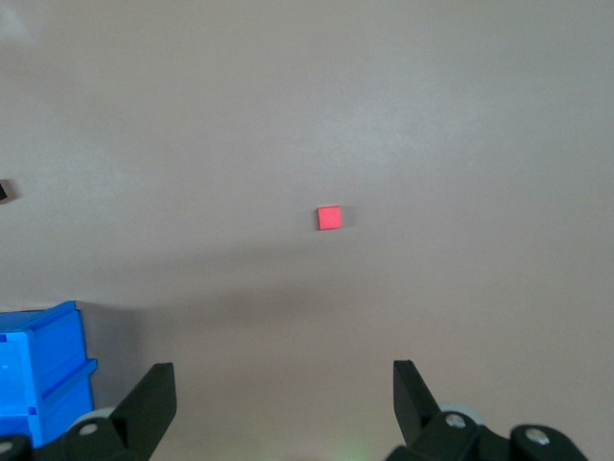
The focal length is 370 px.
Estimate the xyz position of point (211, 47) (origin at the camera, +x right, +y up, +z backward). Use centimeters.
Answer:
(-16.4, 30.9, -61.8)

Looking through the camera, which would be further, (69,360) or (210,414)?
(210,414)

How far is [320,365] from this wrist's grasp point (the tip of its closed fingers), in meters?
0.557

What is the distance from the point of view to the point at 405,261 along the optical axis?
65.5cm

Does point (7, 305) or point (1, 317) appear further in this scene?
point (7, 305)

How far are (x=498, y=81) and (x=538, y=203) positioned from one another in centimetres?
21.6

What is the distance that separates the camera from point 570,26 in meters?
0.591

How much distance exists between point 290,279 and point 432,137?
0.346 m

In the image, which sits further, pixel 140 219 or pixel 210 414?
pixel 210 414

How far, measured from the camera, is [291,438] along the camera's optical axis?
710mm

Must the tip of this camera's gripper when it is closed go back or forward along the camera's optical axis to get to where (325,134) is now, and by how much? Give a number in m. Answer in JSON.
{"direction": "forward", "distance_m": 0.466}

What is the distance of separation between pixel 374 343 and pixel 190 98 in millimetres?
540

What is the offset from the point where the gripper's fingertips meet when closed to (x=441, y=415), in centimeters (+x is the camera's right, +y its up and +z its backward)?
(5.0, 0.5, 5.4)

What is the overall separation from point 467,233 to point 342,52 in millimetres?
374

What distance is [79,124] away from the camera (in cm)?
64.5

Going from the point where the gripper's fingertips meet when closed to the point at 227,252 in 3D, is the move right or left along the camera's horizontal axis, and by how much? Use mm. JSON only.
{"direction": "left", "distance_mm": 135}

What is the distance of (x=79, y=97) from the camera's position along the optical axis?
0.638 meters

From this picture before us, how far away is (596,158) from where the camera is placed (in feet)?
2.025

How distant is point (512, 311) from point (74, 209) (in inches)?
31.87

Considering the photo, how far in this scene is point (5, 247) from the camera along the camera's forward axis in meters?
0.681

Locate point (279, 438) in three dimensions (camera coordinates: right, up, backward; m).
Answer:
(-0.057, -0.398, -0.711)

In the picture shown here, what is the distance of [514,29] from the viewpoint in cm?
59.5

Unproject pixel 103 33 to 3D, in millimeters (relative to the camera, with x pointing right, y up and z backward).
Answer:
(-349, 336, -622)

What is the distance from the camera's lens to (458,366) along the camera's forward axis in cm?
67.7

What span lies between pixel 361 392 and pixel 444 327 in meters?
0.196
